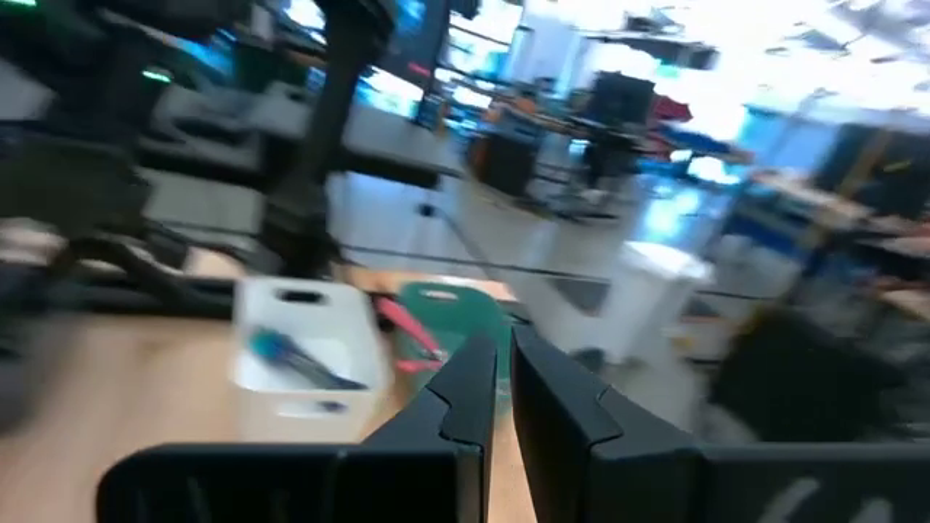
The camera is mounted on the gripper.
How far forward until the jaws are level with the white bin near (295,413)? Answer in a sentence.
Looking down the gripper's axis, the fingertips are behind the white bin near (295,413) by 0.242 meters.

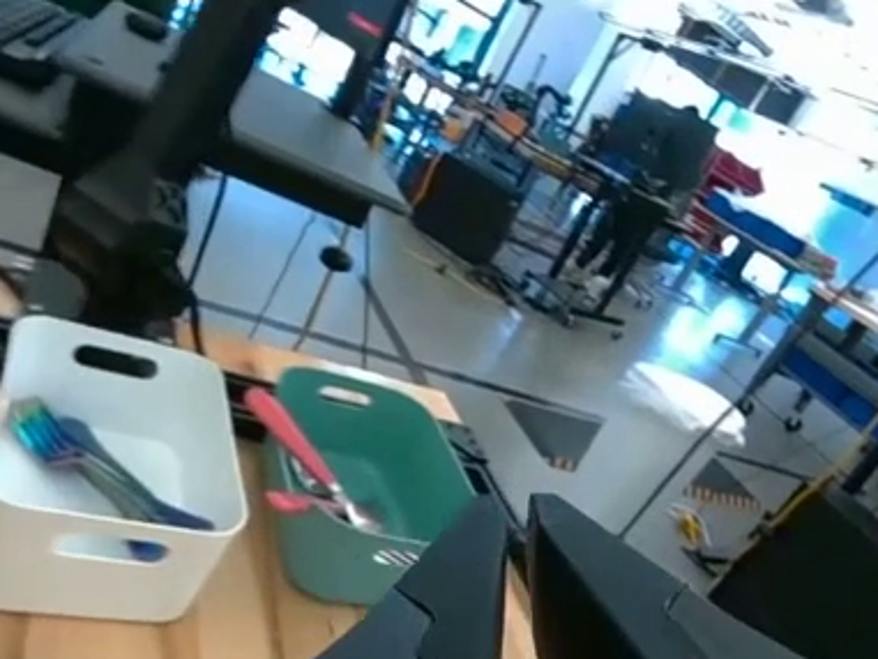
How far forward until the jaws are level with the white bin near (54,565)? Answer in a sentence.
Looking down the gripper's axis, the fingertips are behind the white bin near (54,565) by 0.229 meters.

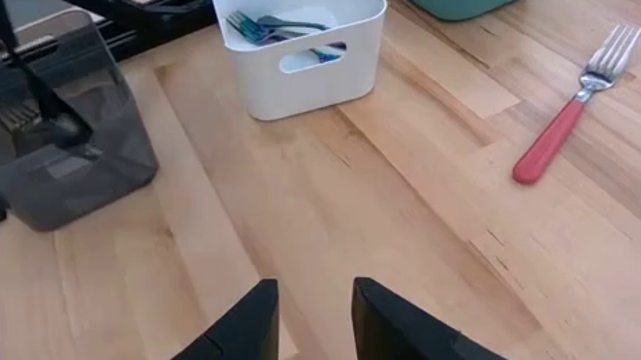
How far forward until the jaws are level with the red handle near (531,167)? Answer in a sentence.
Looking down the gripper's axis, the fingertips are behind the red handle near (531,167) by 0.234 meters.

